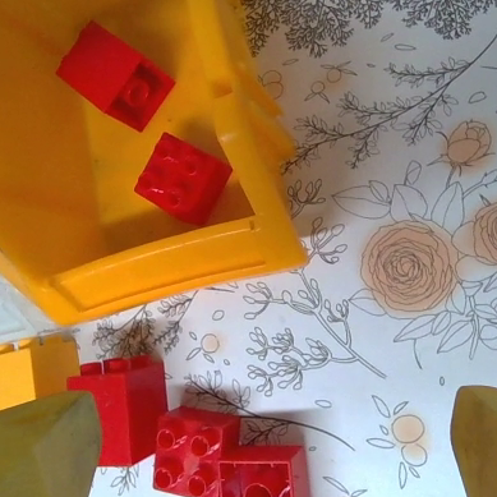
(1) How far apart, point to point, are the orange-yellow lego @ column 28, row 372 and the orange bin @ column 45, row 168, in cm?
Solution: 9cm
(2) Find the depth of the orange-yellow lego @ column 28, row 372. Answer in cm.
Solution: 23cm
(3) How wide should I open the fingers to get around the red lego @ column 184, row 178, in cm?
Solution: 4cm
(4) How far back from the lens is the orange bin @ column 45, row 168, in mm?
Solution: 230mm
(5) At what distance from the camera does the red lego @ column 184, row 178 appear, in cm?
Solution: 22cm
